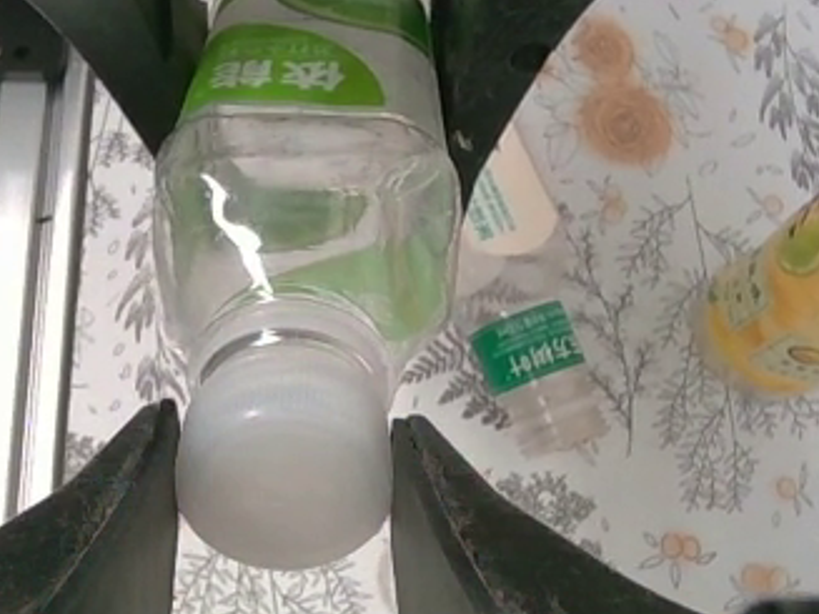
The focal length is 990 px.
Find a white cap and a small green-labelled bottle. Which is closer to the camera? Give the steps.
White cap: pixel (286, 452), depth ≈ 13.4 cm
Small green-labelled bottle: pixel (524, 362), depth ≈ 39.0 cm
Comparison: 13.4 < 39.0
Answer: white cap
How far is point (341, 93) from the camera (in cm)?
18.1
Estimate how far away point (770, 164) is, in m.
0.468
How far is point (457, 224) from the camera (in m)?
0.188
